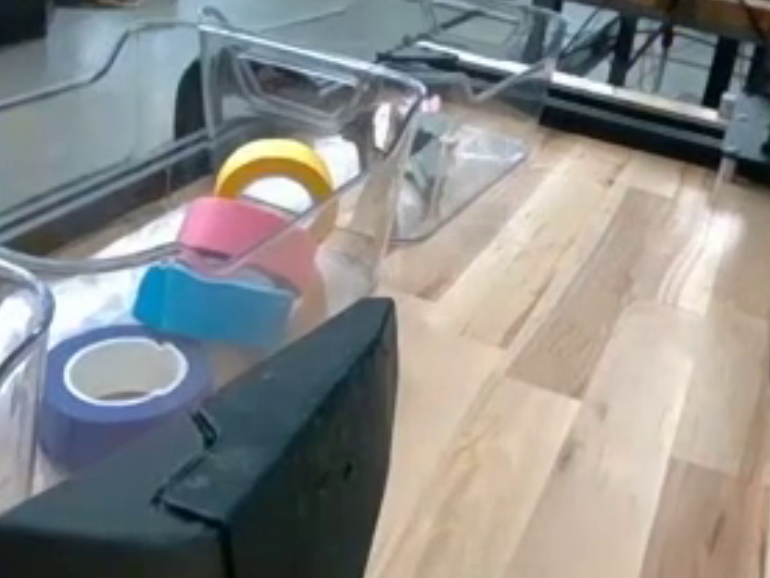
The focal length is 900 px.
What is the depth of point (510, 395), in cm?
41.1
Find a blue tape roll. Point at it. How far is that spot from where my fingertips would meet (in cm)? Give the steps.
Where the fingertips would meet: at (593, 359), depth ≈ 11.0 cm
Blue tape roll: at (129, 376), depth ≈ 33.3 cm
Forward = object depth − fingertip depth = 33.3 − 11.0 = 22.3 cm
Right of the fingertips ≈ -15.2 cm
Down from the fingertips ≈ 4.6 cm
Distance = √(forward² + right² + down²) = √(22.3² + (-15.2)² + 4.6²) = 27.4 cm
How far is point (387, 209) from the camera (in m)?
0.502
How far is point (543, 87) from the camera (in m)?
0.787
